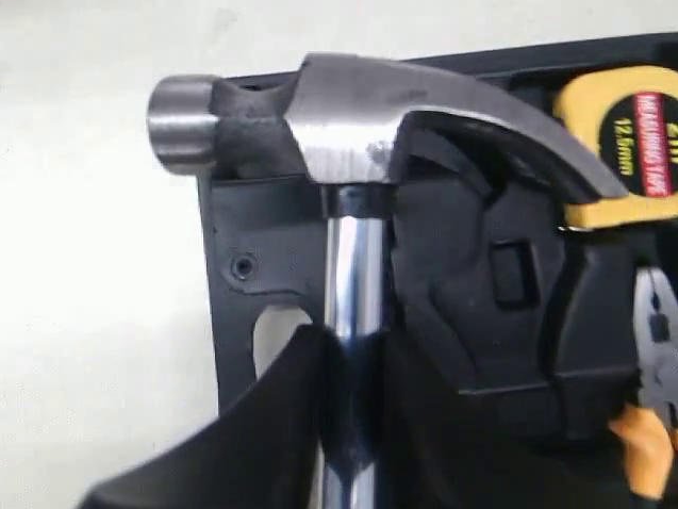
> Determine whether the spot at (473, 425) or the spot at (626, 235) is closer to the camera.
spot at (473, 425)
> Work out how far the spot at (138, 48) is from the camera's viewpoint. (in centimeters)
23.2
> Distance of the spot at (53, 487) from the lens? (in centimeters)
22.3
